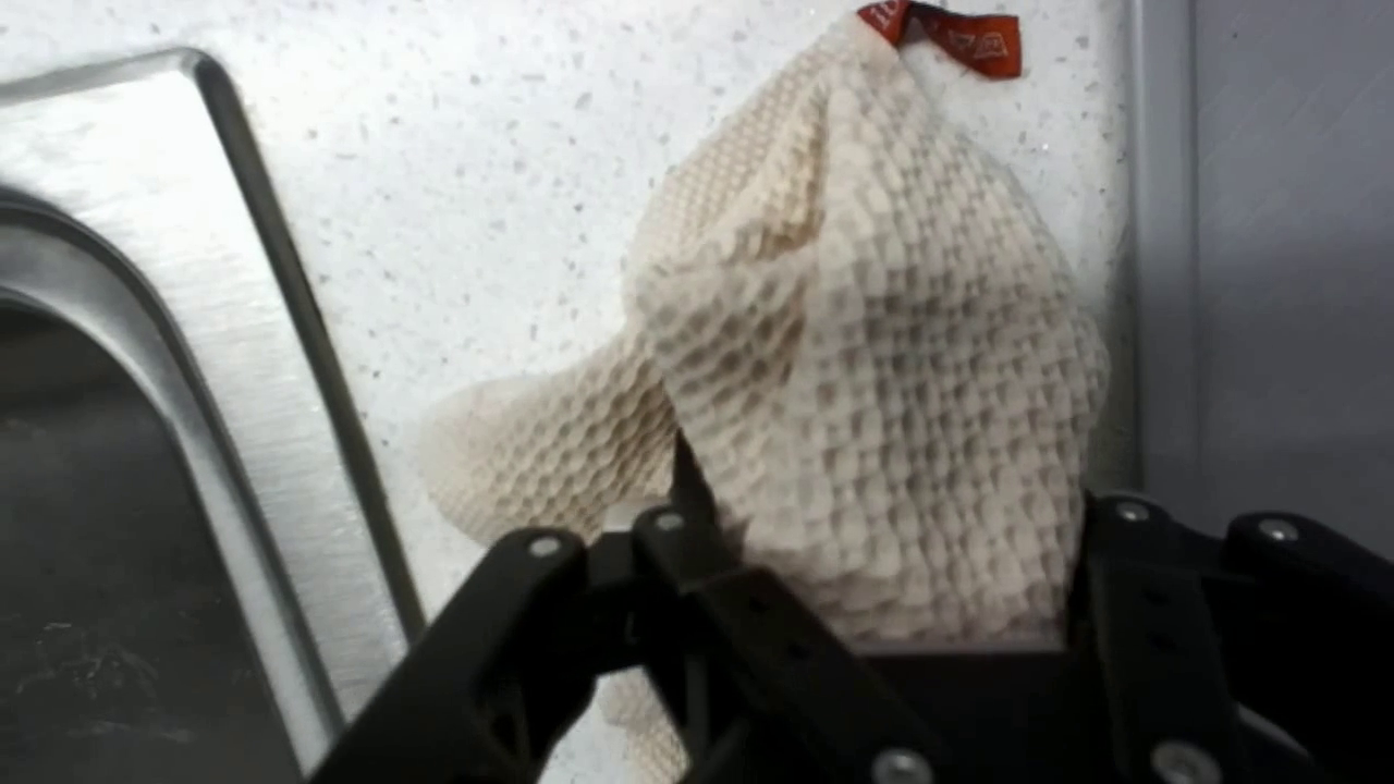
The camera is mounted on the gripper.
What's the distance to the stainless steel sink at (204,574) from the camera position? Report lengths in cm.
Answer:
34.7 cm.
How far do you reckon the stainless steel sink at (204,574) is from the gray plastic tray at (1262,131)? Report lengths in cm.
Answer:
40.6 cm.
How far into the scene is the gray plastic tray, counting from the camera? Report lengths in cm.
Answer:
17.3 cm.
